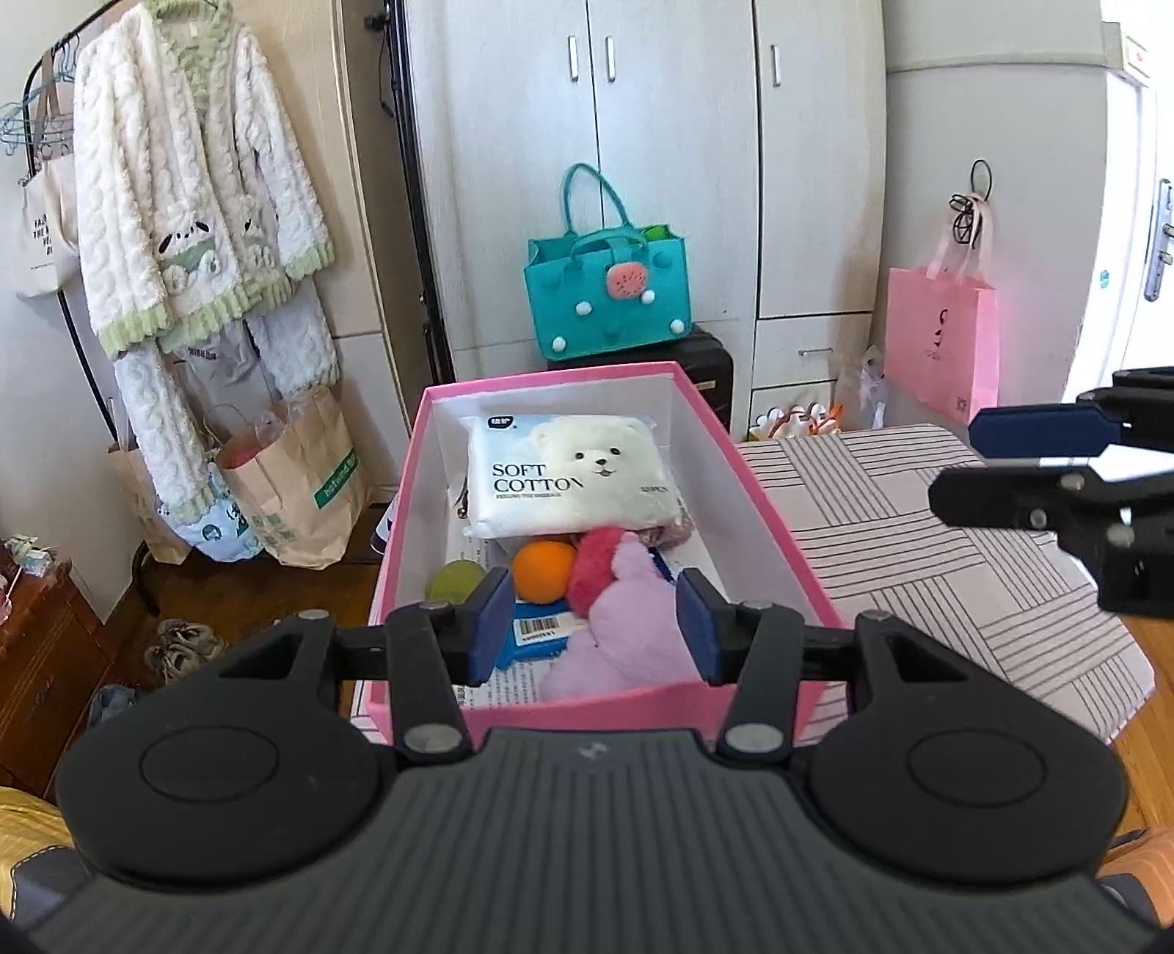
Q1. How do the orange ball at (544,564) and the pink paper bag at (943,316) compare, which is closer to the camera?
A1. orange ball

Q2. How wide does the hand have to open to take the orange ball at (544,564) (millimetres)? A rough figure will do. Digits only.
A2. 38

Q3. Please compare the black suitcase at (698,352) and the pink box at (756,558) and say which is nearer to the camera.
A3. pink box

